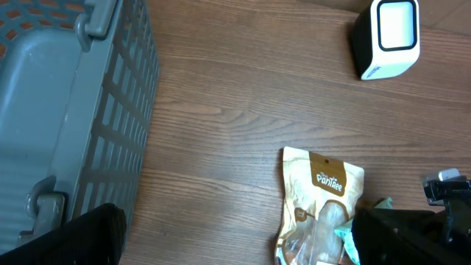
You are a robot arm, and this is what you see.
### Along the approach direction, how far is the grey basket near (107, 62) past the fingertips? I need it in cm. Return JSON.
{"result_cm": 9.8}

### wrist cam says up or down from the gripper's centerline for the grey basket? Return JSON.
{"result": "up"}

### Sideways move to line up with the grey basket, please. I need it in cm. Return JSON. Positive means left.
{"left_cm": 8.9}

